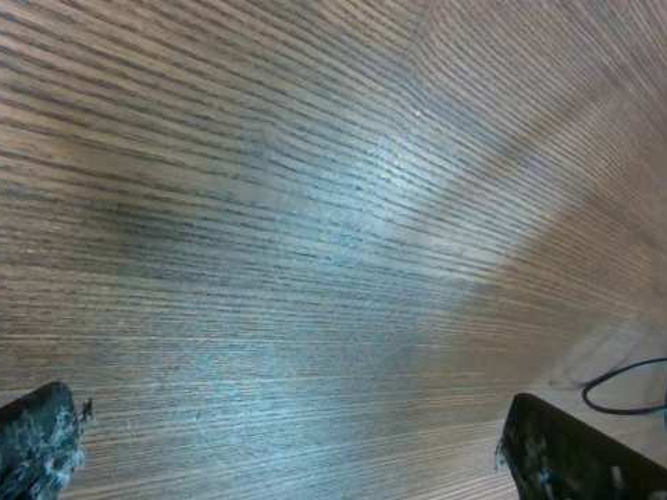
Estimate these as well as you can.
What's the 3D distance the spot at pixel (223, 409) to the spot at pixel (120, 359)?
Options: 4.1 centimetres | 2.5 centimetres
4.1 centimetres
What's the length of the vector from the spot at pixel (417, 390) to the spot at pixel (546, 124)?
Options: 2.8 centimetres | 1.3 centimetres | 5.9 centimetres | 12.4 centimetres
12.4 centimetres
Quick one: depth of the spot at pixel (546, 124)?
Options: 18.6 centimetres | 36.6 centimetres | 9.4 centimetres | 72.0 centimetres
18.6 centimetres
Under 7 centimetres from the camera, the spot at pixel (253, 179)?
Options: Yes | No
No
Going by depth from the camera, is the spot at pixel (120, 359) the nearer one relative to the spot at pixel (223, 409)?
Options: Yes | No
Yes
i need the depth for the spot at pixel (280, 324)
Options: 23.0 centimetres | 14.0 centimetres
14.0 centimetres
How much farther from the viewer is the spot at pixel (417, 390) than the spot at pixel (311, 71)?
Options: 9.2 centimetres | 3.0 centimetres | 5.3 centimetres | 15.9 centimetres
9.2 centimetres
